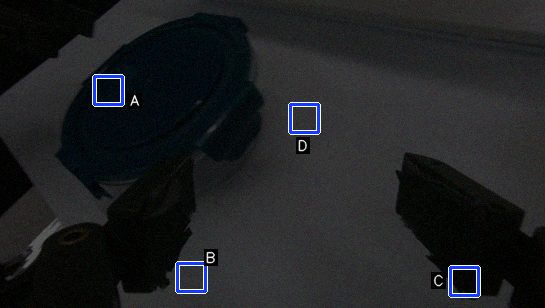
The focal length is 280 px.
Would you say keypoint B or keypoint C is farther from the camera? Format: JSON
{"value": "keypoint B"}
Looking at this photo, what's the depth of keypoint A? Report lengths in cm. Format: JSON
{"value_cm": 20.3}
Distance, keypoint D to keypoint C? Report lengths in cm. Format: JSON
{"value_cm": 16.7}
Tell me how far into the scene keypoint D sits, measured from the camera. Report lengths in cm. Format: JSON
{"value_cm": 22.3}
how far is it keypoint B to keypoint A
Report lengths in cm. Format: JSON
{"value_cm": 14.5}
